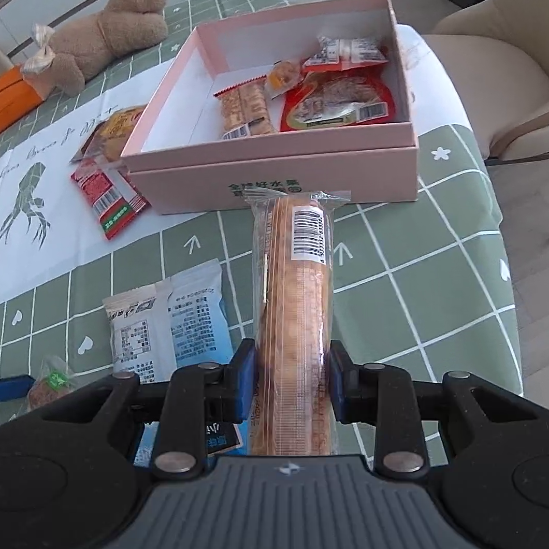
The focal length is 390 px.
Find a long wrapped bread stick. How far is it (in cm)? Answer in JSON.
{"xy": [294, 281], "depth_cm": 13.2}
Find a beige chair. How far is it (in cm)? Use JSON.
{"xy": [544, 64], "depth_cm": 71.9}
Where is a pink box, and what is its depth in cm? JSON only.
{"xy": [285, 168], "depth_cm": 23.4}
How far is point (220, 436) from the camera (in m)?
0.195
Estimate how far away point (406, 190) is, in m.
0.239
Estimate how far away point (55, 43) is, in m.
0.439
